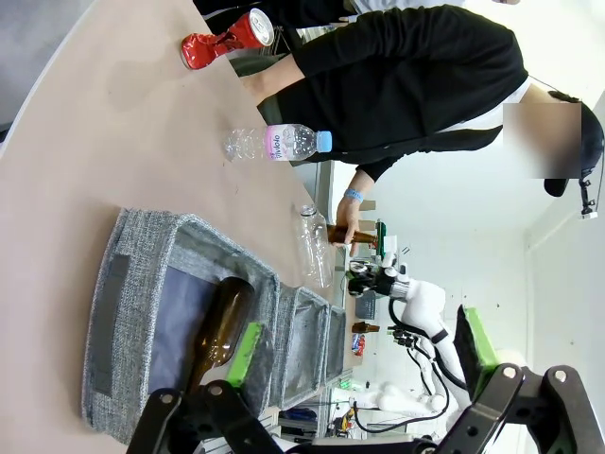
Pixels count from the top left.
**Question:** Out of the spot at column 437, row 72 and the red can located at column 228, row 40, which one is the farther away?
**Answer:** spot at column 437, row 72

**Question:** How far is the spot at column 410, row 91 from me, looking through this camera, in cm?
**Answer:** 70

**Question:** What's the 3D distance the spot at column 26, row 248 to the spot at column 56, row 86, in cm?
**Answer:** 14

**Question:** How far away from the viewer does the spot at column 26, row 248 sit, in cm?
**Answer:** 21

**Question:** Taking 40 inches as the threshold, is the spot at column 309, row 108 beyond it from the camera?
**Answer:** no

